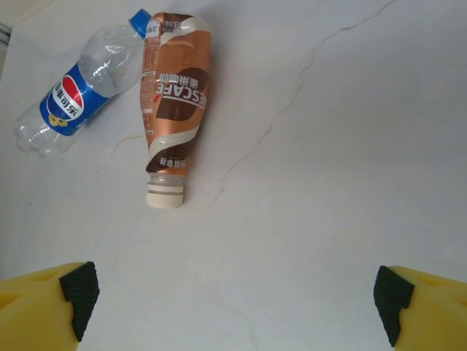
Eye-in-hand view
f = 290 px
Moving sideways, through which edge could the white cap near [161, 197] leave the frame after the shorter trip: left or right?
Answer:
left
To bring the white cap near [161, 197] and the gripper together by moving only the white cap near [161, 197], which way should it go in the camera view: right or left?
Answer:
right
